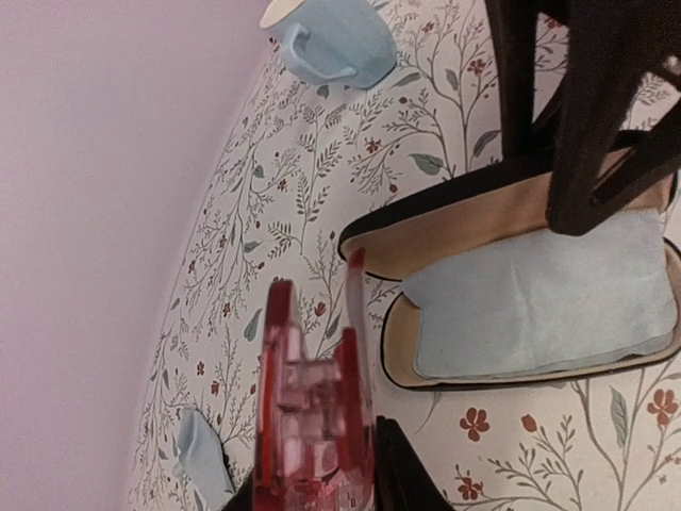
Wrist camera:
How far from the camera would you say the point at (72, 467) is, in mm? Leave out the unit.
378
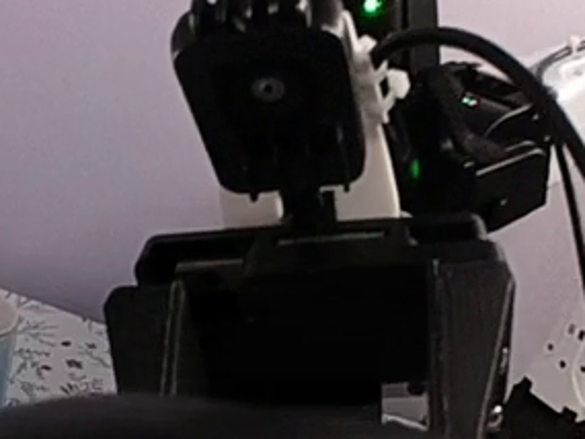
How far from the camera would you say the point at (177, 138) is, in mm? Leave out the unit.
734
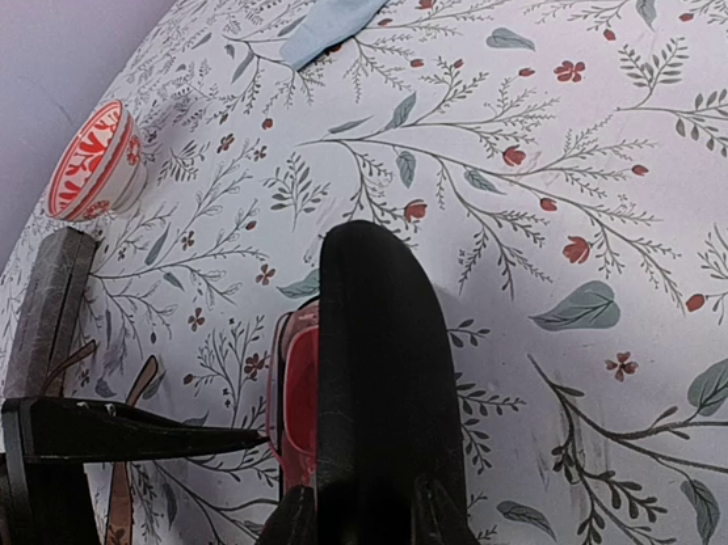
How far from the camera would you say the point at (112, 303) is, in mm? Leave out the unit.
306
